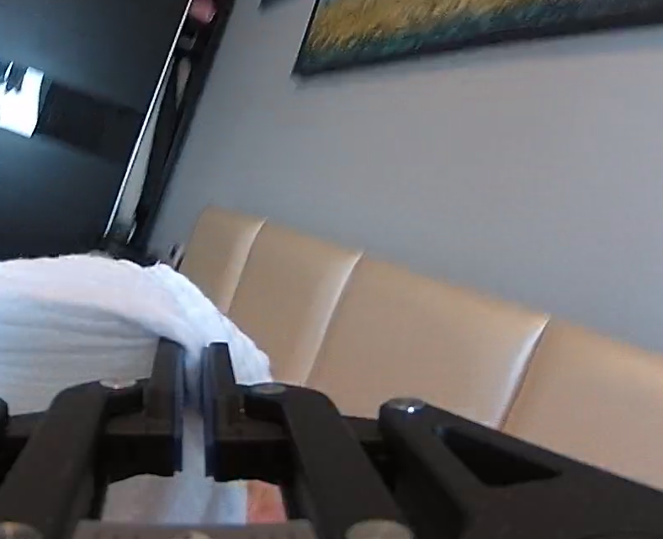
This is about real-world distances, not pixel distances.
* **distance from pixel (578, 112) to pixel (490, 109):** 8.3 in.
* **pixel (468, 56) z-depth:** 46.7 in.
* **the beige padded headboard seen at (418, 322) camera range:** 37.1 in.
